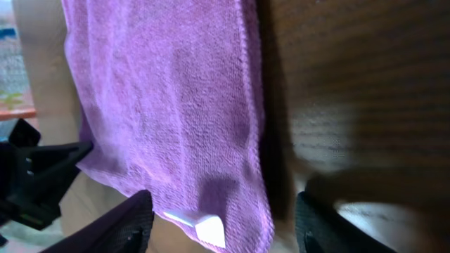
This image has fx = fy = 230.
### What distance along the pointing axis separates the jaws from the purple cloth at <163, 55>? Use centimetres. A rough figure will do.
7 cm forward.

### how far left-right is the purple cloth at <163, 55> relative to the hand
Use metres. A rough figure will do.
Something like 0.04 m left.

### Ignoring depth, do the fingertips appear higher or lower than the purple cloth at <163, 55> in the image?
In the image, the fingertips appear lower than the purple cloth at <163, 55>.

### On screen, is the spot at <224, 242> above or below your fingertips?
In the photo, the spot at <224, 242> is below the fingertips.

